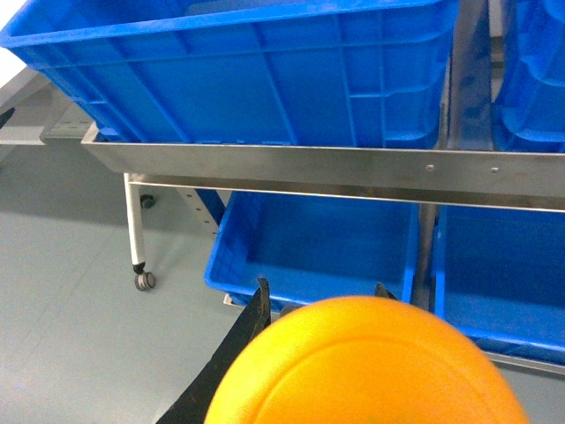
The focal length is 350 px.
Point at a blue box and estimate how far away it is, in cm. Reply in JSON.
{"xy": [259, 238], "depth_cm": 92.0}
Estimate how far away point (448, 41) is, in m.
0.260
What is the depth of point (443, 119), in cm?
34.7
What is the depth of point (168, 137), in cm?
42.1
